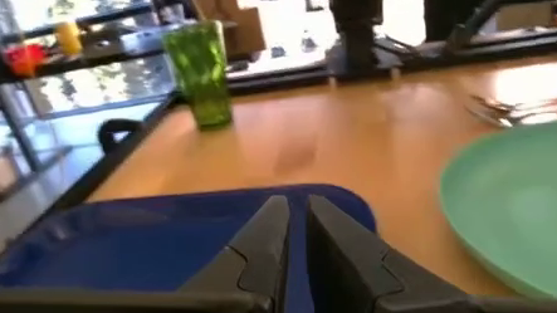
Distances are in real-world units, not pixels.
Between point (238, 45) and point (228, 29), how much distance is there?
0.13m

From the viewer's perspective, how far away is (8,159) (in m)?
2.71

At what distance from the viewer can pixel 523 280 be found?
25.7cm

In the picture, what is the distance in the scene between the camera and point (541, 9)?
971mm

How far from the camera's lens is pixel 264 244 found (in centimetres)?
7.6

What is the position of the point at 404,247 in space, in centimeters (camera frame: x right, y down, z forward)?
(10.1, 7.3, 33.8)

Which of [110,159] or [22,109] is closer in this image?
[110,159]

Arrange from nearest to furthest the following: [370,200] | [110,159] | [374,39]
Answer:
1. [370,200]
2. [110,159]
3. [374,39]

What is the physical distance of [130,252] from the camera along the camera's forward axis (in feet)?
1.30

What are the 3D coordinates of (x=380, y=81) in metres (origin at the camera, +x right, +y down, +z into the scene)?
(0.176, -0.132, 0.714)

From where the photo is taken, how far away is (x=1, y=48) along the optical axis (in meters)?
2.02

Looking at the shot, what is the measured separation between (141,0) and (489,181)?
3488mm

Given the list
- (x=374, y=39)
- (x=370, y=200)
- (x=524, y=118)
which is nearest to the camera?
(x=370, y=200)

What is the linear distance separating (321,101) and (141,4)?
313.8cm

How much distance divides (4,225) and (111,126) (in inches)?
84.39

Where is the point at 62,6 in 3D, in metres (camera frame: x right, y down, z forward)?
(-1.857, -1.284, 3.339)

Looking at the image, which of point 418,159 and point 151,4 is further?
point 151,4

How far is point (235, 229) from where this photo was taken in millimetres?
399

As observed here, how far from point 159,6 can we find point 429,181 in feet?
9.50

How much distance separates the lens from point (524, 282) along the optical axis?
256 mm

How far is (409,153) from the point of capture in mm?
471

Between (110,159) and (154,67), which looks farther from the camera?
(154,67)

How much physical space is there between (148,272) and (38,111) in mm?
3708
